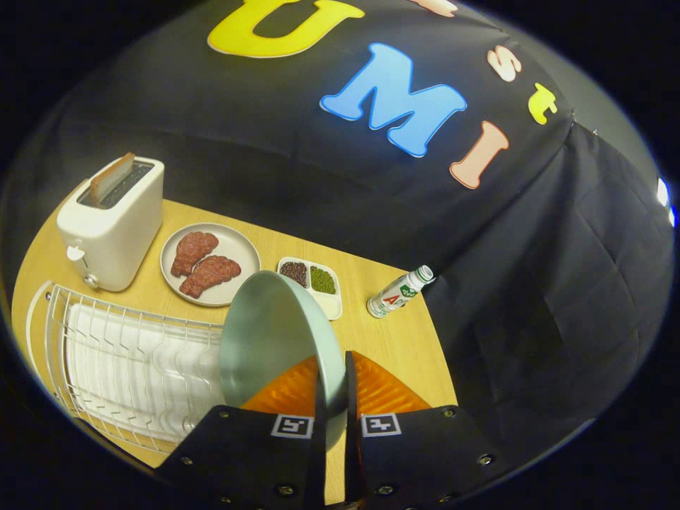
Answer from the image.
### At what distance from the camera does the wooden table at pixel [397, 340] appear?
Approx. 55.2 centimeters

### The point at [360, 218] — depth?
Approx. 73.5 centimeters

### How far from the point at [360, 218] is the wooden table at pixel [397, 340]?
Approx. 43.6 centimeters

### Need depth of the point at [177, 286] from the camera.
Approx. 34.5 centimeters

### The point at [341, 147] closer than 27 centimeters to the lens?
No

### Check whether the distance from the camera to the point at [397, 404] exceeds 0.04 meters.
Yes

